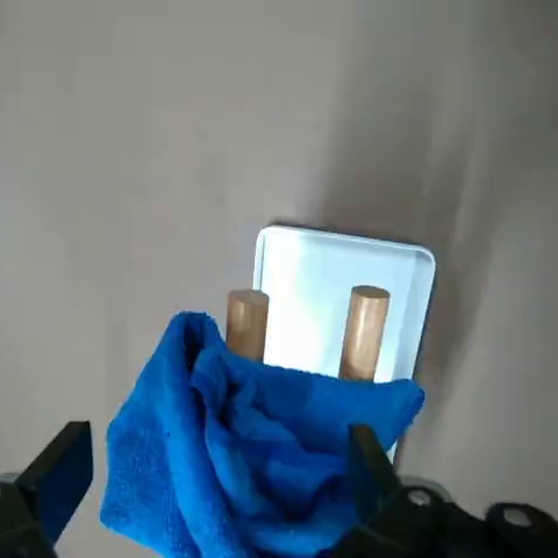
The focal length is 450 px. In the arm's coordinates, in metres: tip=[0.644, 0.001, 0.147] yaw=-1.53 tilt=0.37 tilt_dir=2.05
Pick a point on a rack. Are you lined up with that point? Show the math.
Rack: pixel (365, 335)
Spot straight below the gripper: (222, 431)
Offset right in the picture ≈ 0.042 m
Offset up in the picture ≈ 0.024 m
Picture right, in the arm's axes = (cos(yaw), sin(yaw)) = (cos(-1.53), sin(-1.53)) = (0.041, -0.999)
Picture up, in the arm's axes = (-sin(yaw), cos(yaw)) = (0.999, 0.041)
Move = offset right × picture right + offset up × picture up = 0.042 × (0.041, -0.999) + 0.024 × (0.999, 0.041) = (0.026, -0.041) m
New position = tip + move = (0.644, 0.001) + (0.026, -0.041) = (0.670, -0.040) m
Length of the move = √(0.026² + (-0.041)²) = 0.049 m
Lined up (within 0.02 m)? 0.049 ≥ 0.02, so no
